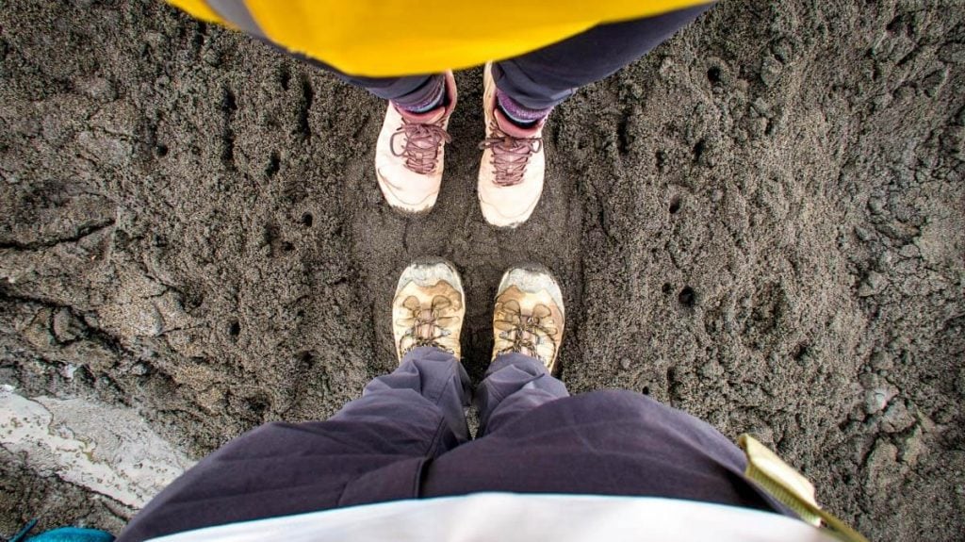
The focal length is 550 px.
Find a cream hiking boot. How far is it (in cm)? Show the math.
Location: (508, 165)
Edge pixels: (490, 63), (514, 226)
Size in pixels = √((514 − 490)² + (226 − 63)²) = 165 px
Actual size ≈ 27.0 cm
Distance = focal length × actual size ÷ size in pixels = 550 × 27.0 ÷ 165 = 90.0 cm
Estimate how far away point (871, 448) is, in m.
0.945
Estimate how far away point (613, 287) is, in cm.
94.5
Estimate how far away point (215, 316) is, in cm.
93.9
